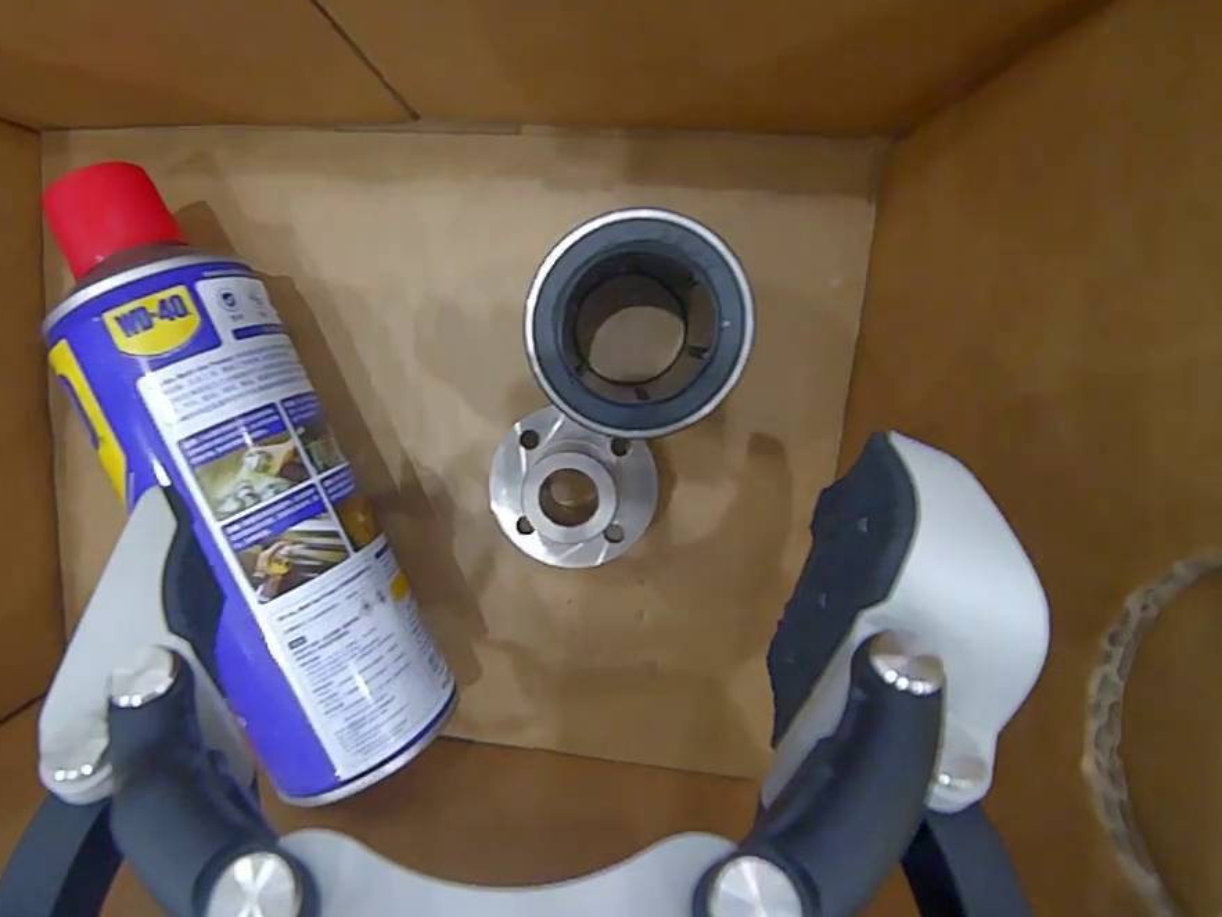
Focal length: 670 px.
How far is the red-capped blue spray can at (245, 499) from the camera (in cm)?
18.9
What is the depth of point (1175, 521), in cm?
8.2
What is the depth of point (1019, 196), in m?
0.12
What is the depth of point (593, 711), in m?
0.24
